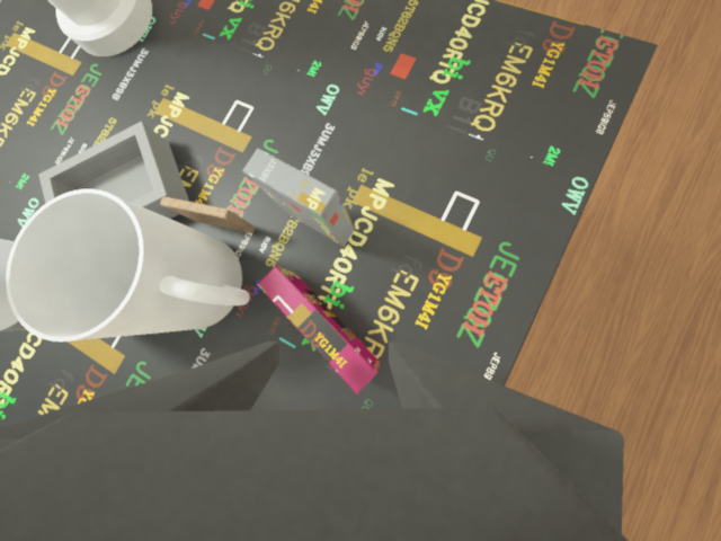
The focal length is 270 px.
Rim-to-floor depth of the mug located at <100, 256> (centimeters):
9.1
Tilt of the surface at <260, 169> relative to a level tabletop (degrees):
0
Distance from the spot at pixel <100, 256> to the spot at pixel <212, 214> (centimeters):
8.0
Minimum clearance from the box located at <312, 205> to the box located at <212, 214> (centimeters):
3.1
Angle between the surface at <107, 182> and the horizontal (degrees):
0
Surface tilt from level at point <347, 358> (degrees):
0
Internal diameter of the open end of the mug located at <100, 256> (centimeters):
7.6
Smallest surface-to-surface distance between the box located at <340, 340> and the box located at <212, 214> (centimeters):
5.2
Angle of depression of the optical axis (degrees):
79
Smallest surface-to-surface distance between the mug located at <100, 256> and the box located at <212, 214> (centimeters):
1.1
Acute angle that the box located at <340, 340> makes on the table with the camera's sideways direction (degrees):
45
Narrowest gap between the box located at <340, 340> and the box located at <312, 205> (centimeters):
3.9
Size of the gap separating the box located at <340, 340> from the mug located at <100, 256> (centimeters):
1.0
